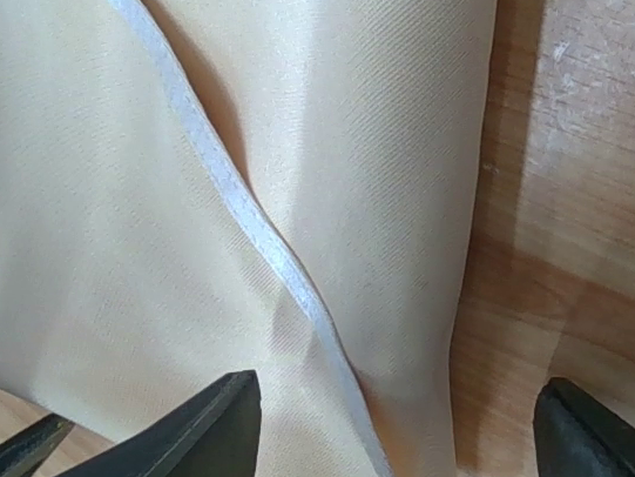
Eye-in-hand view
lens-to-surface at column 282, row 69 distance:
15.5 centimetres
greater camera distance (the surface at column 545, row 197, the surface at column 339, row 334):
The surface at column 339, row 334
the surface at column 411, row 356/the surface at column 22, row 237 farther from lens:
The surface at column 22, row 237
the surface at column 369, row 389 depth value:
15.5 centimetres
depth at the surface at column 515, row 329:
14.8 centimetres
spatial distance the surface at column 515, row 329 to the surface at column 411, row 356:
2.2 centimetres
